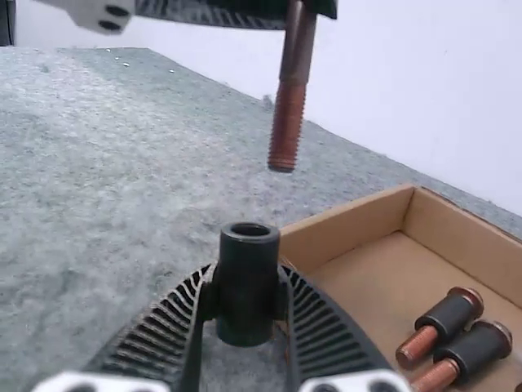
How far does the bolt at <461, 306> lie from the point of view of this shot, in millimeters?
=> Roughly 210mm
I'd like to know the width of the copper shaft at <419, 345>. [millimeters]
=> Roughly 12mm
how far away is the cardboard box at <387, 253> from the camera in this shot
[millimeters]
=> Roughly 263mm
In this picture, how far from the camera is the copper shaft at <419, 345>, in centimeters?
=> Roughly 18.7cm
